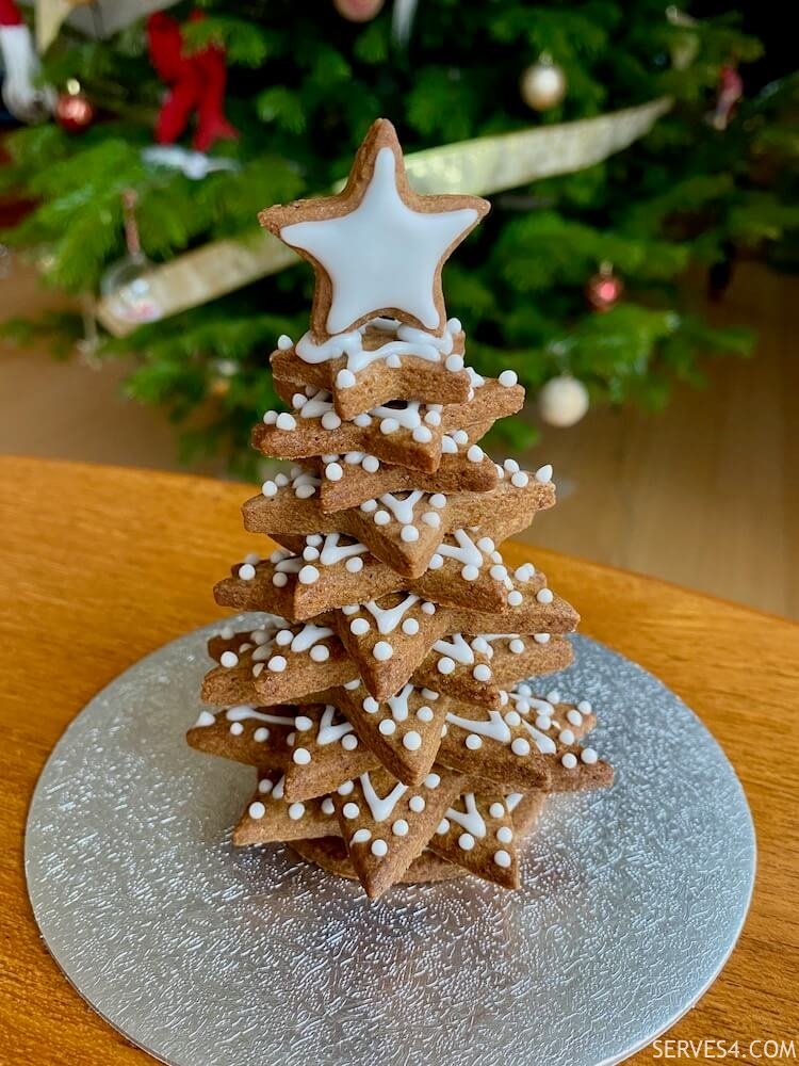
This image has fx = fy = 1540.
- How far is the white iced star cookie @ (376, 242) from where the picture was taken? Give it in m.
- approx. 0.419 metres
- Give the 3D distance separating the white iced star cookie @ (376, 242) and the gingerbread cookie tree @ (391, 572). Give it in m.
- approx. 0.093 metres
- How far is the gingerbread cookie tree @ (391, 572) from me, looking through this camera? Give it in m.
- approx. 0.441 metres
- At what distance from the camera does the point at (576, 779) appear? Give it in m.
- approx. 0.466 metres
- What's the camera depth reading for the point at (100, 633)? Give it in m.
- approx. 0.550 metres
